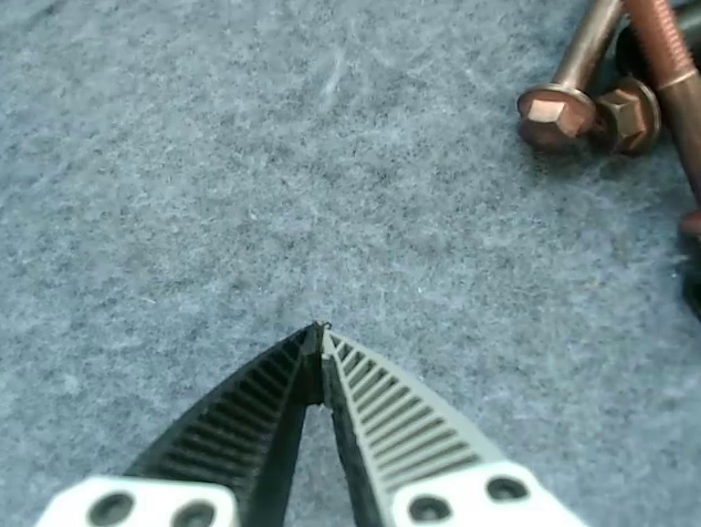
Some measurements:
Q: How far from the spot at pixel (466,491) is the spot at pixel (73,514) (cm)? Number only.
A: 5.6
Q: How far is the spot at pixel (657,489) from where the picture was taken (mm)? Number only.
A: 130
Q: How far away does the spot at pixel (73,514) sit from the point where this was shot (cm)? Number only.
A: 7.0
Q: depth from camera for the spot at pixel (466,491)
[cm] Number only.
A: 7.4
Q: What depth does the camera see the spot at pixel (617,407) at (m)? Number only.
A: 0.133
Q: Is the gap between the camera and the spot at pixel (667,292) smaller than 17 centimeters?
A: Yes
